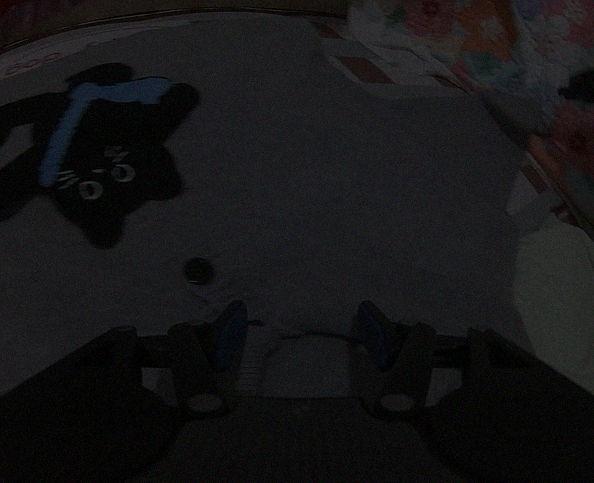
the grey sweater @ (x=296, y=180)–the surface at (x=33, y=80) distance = 10 inches
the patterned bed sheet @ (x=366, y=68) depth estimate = 16 inches
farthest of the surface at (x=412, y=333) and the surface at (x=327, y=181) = The surface at (x=327, y=181)
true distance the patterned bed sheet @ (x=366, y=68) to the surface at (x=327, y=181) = 11 inches
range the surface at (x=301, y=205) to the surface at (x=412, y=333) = 5 inches
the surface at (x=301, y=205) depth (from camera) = 8 inches
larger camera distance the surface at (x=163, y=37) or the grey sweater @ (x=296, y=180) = The surface at (x=163, y=37)
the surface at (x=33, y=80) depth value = 8 inches
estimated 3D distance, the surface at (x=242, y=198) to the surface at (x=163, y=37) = 9 inches
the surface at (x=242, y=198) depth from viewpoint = 8 inches
